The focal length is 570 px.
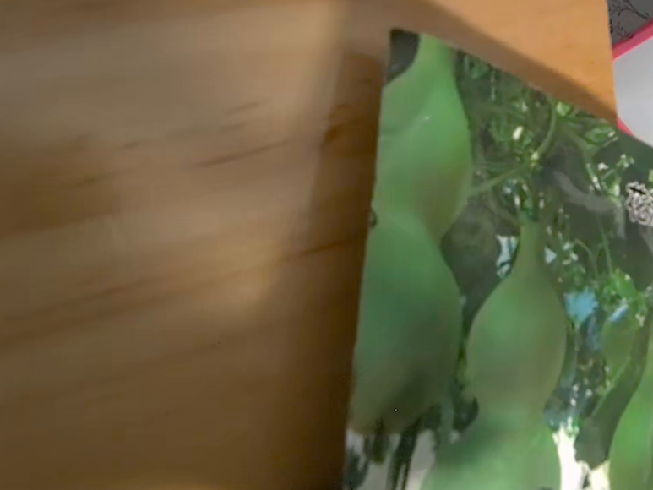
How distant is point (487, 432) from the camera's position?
91mm

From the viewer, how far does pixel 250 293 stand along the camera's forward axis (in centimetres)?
9.4

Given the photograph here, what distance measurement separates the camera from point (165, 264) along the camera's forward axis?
0.294 ft

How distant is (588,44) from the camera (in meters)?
0.126

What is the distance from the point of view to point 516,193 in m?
0.093

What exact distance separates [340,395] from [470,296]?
2.7 cm

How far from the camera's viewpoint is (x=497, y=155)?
0.091 m

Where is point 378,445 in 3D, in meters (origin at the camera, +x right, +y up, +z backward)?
(0.008, -0.027, -0.084)

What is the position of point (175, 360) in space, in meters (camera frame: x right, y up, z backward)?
(-0.021, -0.016, -0.091)

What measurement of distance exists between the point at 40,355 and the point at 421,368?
52mm

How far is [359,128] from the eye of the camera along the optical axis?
0.328 ft

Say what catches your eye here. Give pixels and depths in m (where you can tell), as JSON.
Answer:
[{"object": "green seed bag", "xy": [503, 312]}, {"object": "shelf", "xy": [19, 225], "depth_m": 0.082}]

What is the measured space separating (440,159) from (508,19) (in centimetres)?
4.9

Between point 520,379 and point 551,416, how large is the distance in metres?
0.011

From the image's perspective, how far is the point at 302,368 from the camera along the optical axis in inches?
3.81
